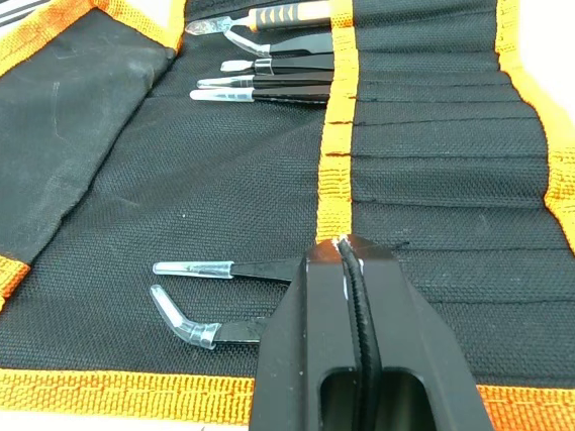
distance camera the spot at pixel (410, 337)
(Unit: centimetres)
Estimated at 6.2 cm.
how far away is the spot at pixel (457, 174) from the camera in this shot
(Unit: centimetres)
11.9 cm, roughly.
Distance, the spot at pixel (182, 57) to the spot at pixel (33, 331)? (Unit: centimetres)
I get 14.8 cm.
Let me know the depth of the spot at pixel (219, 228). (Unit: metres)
Its depth is about 0.122 m.
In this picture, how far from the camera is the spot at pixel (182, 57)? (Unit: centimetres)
About 20.5 cm.
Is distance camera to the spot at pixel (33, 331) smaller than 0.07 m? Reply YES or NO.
NO.
